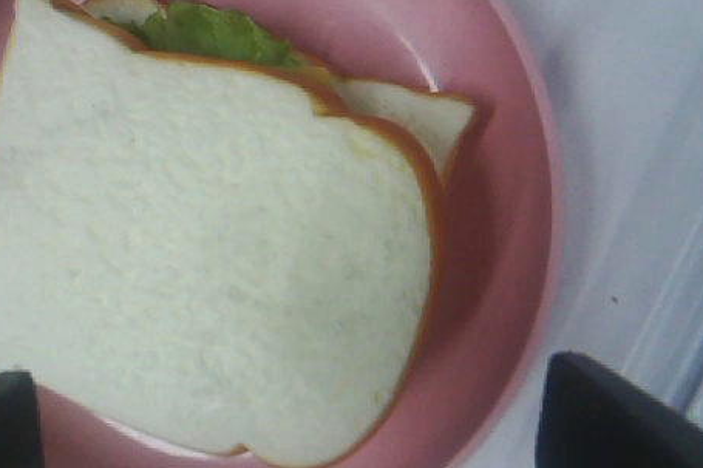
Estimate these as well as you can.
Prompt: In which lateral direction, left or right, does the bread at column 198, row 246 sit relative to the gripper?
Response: left

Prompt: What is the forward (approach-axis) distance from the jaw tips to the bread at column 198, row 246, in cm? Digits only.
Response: 8

